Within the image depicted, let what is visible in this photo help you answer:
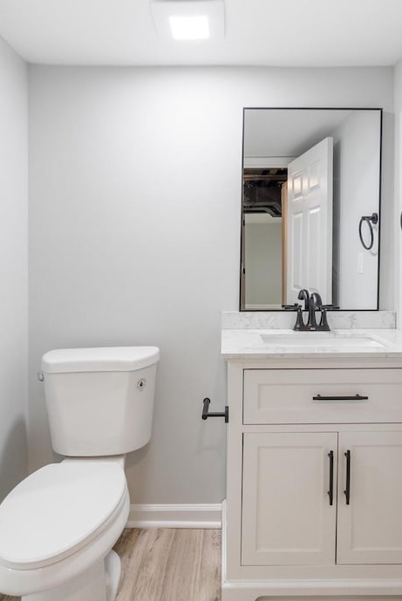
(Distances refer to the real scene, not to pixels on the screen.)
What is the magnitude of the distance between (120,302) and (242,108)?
42.4 inches

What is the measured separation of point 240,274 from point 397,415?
942 millimetres

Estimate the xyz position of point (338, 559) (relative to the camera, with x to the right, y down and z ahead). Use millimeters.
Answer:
(482, 903, 1608)

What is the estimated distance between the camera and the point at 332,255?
2.16 metres

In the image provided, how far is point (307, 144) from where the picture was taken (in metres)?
2.14

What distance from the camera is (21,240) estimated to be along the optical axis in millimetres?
2173

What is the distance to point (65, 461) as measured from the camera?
6.35ft

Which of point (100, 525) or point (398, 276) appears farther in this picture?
point (398, 276)

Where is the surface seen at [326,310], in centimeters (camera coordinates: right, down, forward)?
(59, 5, 214)

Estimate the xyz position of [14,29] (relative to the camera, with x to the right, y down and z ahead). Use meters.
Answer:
(-0.74, -1.09, 1.89)

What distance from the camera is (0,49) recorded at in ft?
6.40

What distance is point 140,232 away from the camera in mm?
2211

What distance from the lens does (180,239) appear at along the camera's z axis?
2.21 m

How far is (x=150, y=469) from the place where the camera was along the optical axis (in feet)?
7.43

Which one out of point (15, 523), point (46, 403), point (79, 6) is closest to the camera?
point (15, 523)

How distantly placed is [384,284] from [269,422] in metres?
0.98

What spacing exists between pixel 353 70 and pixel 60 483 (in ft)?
7.01

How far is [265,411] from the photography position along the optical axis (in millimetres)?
1603

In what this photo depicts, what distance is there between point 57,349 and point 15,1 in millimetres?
1398

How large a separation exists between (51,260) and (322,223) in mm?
1284

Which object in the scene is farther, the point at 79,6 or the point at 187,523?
the point at 187,523

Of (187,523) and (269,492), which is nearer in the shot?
(269,492)

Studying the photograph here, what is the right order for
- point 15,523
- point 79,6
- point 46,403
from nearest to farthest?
point 15,523, point 79,6, point 46,403
